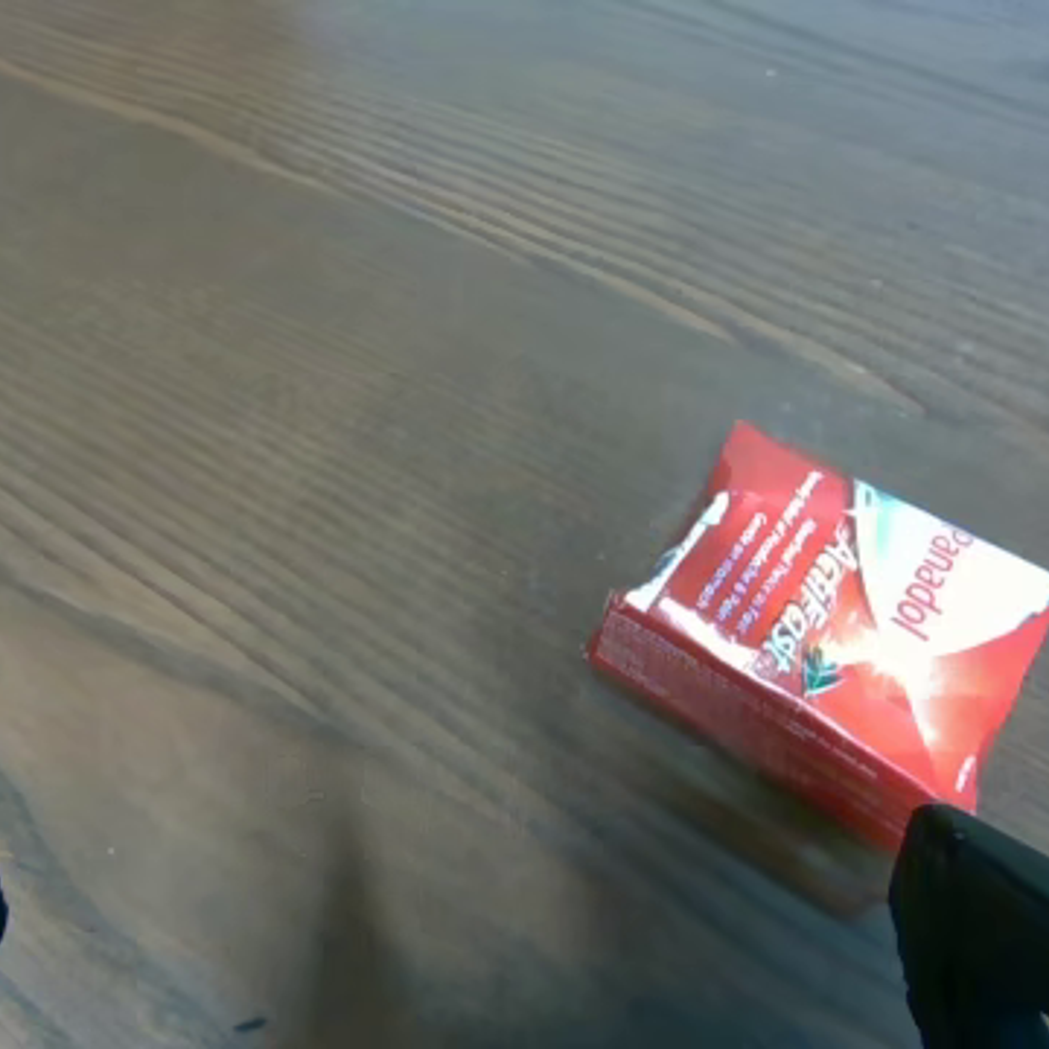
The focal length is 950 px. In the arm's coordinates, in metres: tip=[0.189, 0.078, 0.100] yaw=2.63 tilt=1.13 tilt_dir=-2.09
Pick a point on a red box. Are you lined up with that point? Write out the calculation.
Red box: pixel (829, 630)
Going straight down, the gripper lands: below the image
Gap right in the image ~ 0.089 m
Gap up in the image ~ 0.076 m
Image right, in the arm's axes = (cos(yaw), sin(yaw)) = (cos(2.63), sin(2.63)) = (-0.872, 0.490)
Image up, in the arm's axes = (-sin(yaw), cos(yaw)) = (-0.490, -0.872)
Move = gap right * image right + gap up * image up = 0.089 * (-0.872, 0.490) + 0.076 * (-0.490, -0.872) = (-0.115, -0.023) m
New position = tip + move = (0.189, 0.078) + (-0.115, -0.023) = (0.074, 0.055) m
Distance to move = sqrt((-0.115)**2 + (-0.023)**2) = 0.117 m
Lined up (within 0.02 m)? 0.117 >= 0.02, so no
